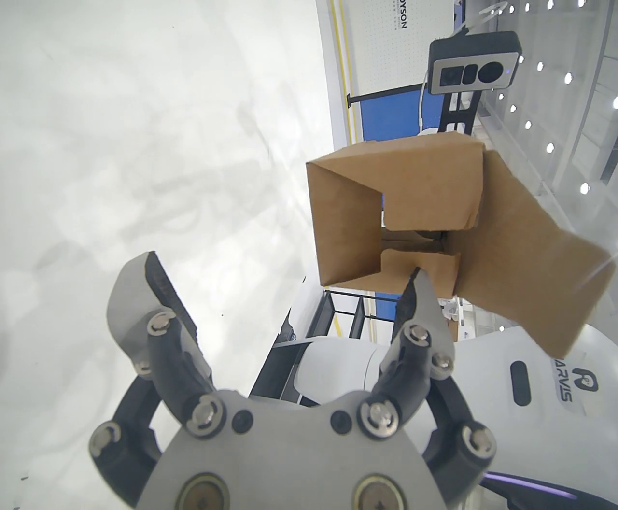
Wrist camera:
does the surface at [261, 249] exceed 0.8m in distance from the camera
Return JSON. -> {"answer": false}
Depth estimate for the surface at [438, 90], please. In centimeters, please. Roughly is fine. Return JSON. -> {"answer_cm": 20}
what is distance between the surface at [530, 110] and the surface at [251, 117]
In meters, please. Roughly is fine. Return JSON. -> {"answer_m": 6.96}
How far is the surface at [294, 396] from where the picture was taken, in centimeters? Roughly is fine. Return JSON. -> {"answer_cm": 62}
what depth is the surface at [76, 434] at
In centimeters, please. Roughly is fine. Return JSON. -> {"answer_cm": 16}
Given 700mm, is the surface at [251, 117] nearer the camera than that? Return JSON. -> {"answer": true}
